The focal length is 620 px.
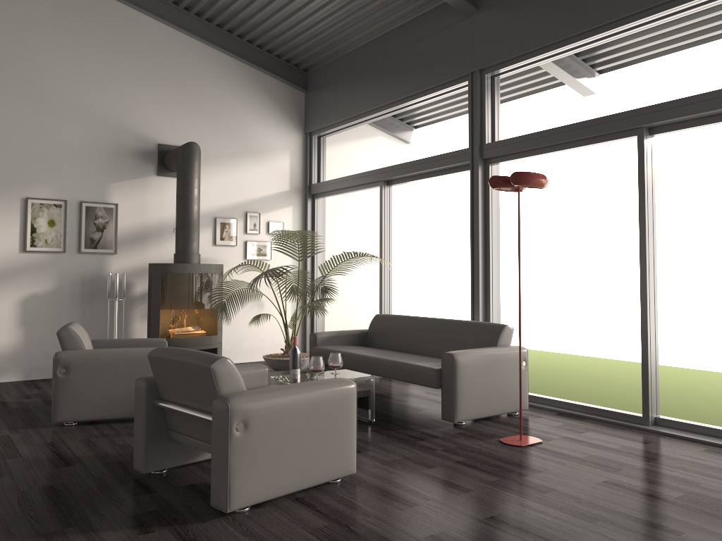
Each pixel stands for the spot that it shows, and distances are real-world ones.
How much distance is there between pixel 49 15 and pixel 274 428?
19.5 feet

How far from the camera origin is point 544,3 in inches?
210

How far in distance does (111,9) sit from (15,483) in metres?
5.68

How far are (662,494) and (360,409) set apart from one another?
227 centimetres

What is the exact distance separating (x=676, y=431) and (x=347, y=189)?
184 inches

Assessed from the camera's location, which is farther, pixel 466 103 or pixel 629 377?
pixel 466 103

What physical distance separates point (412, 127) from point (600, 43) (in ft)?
15.4

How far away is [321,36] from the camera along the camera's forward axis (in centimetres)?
755

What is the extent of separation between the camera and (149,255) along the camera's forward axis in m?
7.34

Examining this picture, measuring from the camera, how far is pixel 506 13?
223 inches

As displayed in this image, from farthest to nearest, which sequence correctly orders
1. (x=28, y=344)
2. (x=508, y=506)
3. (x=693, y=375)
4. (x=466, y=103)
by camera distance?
(x=466, y=103) → (x=693, y=375) → (x=28, y=344) → (x=508, y=506)

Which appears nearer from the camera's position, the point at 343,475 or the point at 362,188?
the point at 343,475

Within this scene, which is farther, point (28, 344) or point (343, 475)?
point (28, 344)

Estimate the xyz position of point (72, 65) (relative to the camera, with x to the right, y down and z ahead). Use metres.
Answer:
(-3.20, -2.00, 6.93)

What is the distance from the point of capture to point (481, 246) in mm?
5887

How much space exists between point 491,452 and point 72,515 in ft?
7.80

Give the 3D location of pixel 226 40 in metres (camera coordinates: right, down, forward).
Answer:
(-1.72, -2.64, 8.00)

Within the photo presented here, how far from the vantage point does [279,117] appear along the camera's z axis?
8.41m

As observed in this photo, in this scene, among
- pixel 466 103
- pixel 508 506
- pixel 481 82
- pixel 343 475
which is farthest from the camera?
pixel 466 103

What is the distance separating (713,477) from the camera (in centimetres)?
343

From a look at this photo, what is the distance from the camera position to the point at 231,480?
111 inches

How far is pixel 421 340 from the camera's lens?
5.78 m

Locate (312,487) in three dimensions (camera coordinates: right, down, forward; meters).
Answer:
(-0.25, 1.25, 3.25)
